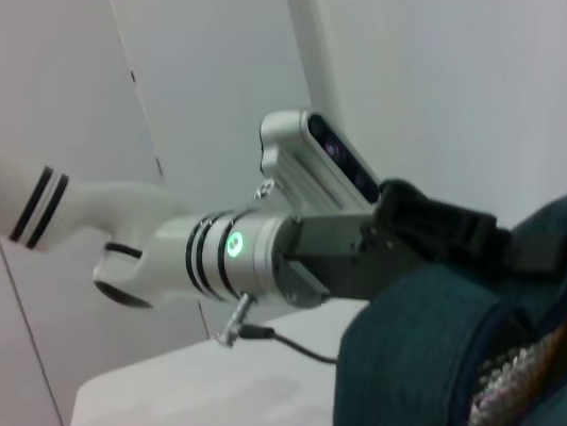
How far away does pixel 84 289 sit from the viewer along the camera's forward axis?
1.534 meters

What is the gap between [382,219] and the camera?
287mm

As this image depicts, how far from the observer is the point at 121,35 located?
1.449 m

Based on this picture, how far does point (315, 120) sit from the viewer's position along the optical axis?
0.408 metres

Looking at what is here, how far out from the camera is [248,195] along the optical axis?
153.2cm

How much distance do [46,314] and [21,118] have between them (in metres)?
0.455

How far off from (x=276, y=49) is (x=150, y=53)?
11.05 inches

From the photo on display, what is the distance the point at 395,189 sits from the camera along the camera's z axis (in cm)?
28.6

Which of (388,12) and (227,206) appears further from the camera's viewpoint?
(227,206)

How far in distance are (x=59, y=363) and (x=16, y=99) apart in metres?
0.623

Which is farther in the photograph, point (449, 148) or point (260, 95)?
point (260, 95)

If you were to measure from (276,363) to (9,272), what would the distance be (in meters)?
1.029

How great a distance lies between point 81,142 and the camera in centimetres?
148.8

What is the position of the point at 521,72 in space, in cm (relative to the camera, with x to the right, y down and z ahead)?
(27.3, -16.0, 74.1)

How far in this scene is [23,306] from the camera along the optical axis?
59.83 inches

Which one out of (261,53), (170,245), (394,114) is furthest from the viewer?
(261,53)

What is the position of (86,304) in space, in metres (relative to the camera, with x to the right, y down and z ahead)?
(-0.467, 0.216, 1.542)

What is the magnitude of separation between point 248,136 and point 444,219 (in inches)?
48.93

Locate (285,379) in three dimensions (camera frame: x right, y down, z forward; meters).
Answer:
(0.002, 0.164, 0.633)

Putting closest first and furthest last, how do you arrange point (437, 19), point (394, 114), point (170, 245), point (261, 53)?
point (170, 245)
point (437, 19)
point (394, 114)
point (261, 53)

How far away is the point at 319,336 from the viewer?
0.704 meters

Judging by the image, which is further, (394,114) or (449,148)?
(394,114)

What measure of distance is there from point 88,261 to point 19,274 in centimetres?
15.4
